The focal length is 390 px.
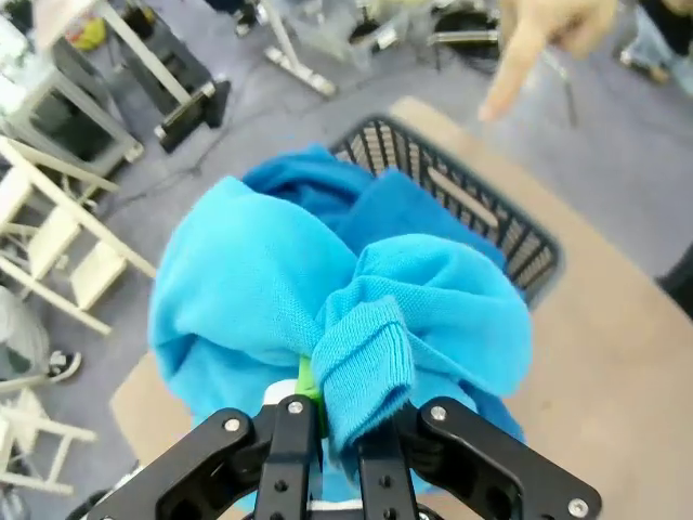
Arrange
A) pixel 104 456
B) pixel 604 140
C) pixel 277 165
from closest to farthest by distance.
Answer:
pixel 277 165 → pixel 604 140 → pixel 104 456

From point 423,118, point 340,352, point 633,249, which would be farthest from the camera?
point 633,249

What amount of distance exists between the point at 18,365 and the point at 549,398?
6.731 ft

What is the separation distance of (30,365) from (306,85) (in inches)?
72.52

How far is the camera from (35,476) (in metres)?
1.382

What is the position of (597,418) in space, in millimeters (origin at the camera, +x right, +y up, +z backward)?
(256, -149, -324)

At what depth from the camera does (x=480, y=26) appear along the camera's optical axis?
1.535m

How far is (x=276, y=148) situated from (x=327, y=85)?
0.364 meters

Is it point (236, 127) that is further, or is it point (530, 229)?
point (236, 127)

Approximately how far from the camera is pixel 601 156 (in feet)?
4.096

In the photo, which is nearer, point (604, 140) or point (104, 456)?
point (604, 140)

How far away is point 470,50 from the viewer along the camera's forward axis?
151.5 cm

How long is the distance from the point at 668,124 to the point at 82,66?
120.86 inches

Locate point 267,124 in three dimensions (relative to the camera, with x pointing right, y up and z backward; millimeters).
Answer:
(-343, 651, -1638)

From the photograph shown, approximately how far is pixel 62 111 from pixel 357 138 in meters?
2.199

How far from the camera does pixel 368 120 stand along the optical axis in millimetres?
340

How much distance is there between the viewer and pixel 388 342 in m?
0.104

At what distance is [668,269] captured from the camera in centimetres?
107.0

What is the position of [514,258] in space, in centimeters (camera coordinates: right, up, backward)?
(15.4, 1.2, -33.7)

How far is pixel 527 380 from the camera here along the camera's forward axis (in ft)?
1.166

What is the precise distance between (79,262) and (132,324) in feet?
1.915

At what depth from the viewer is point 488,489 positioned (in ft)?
0.275
